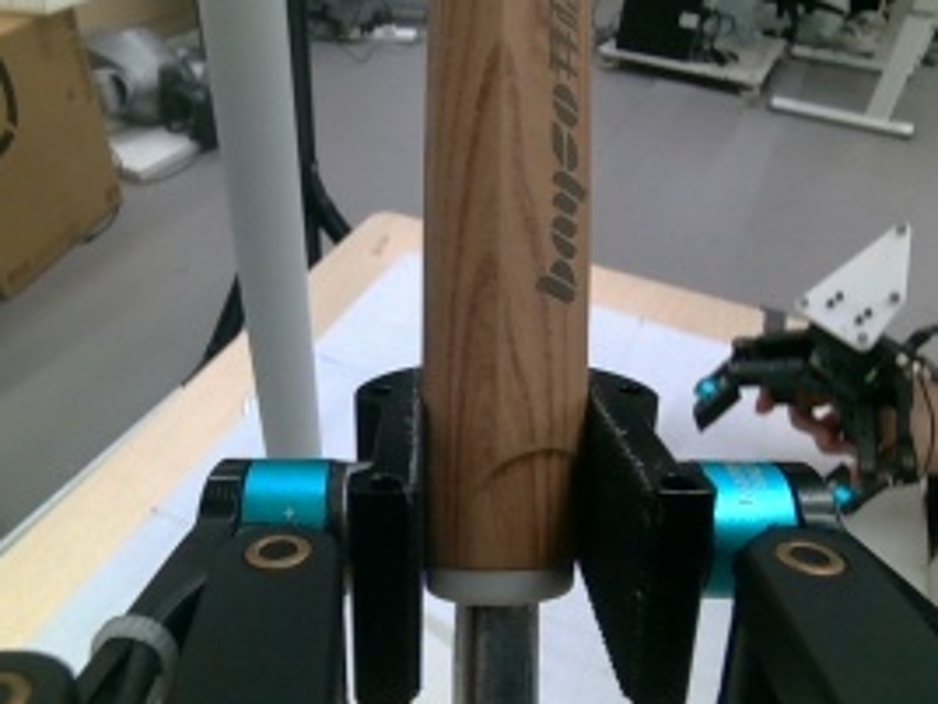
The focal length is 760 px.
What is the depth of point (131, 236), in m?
1.998
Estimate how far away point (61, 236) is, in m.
1.876
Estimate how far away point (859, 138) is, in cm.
277.5
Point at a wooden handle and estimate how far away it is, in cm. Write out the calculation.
Pixel: (512, 22)
Endpoints: (424, 290), (584, 293)
Span in the image = √((584 − 424)² + (293 − 290)²) = 160 px
Real span ≈ 2.0 cm
Distance from the camera = focal length × real span / span in the image = 760 × 2.0 / 160 = 9.5 cm
